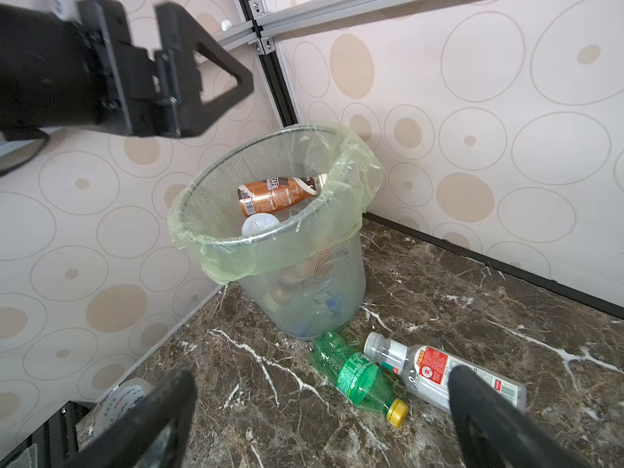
- What depth would a depth sensor at the camera report for the marble, in inches? No need to be exact. Spell it out.
- fourteen inches
- Determine the physical width of the green bottle at column 357, row 376. Report lengths in inches. No need to be exact. Spell it out.
- two inches
- Of the green bottle at column 357, row 376 and the brown bottle at column 268, row 195, which lies nearer to the camera?
- the green bottle
